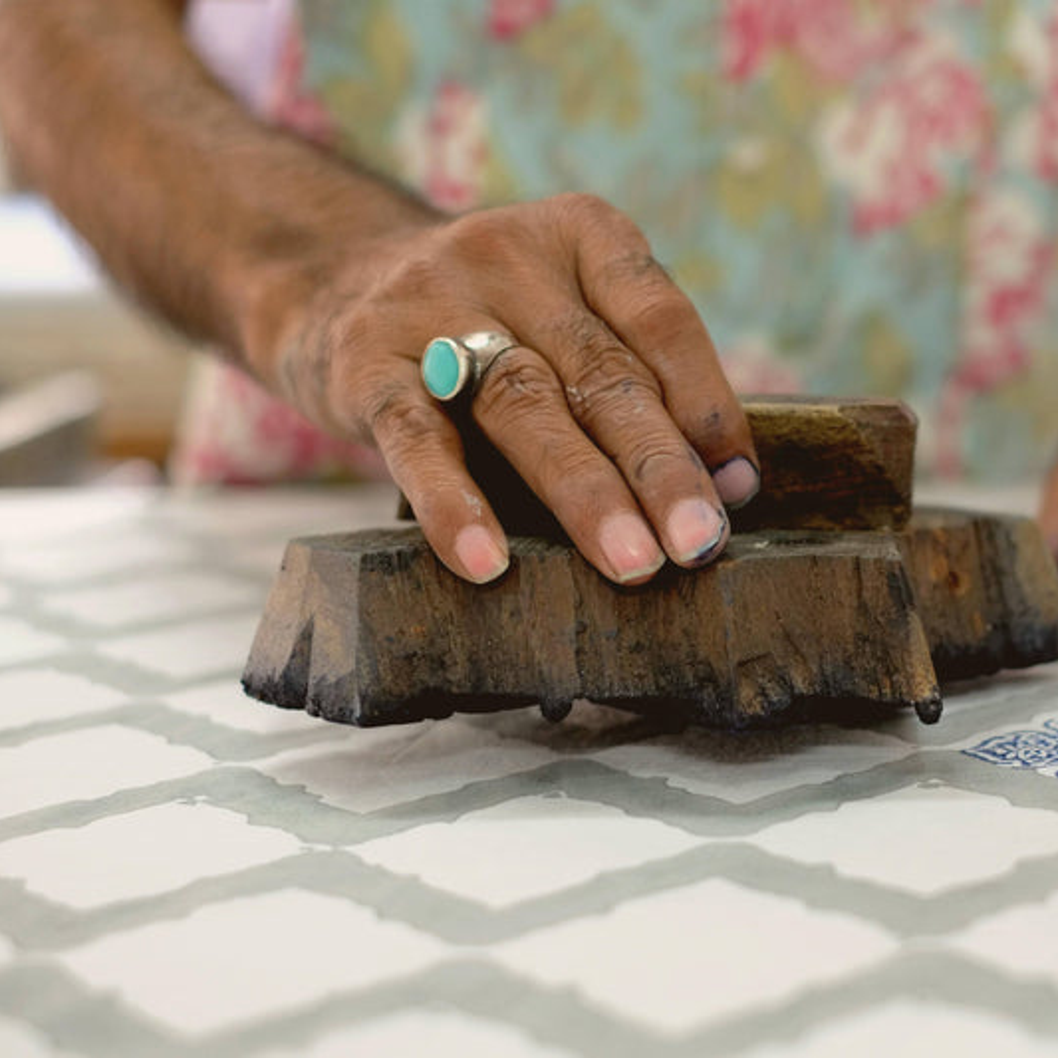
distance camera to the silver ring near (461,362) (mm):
647
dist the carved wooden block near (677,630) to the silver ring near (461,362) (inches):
4
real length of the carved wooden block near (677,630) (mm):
201
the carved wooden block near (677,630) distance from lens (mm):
616
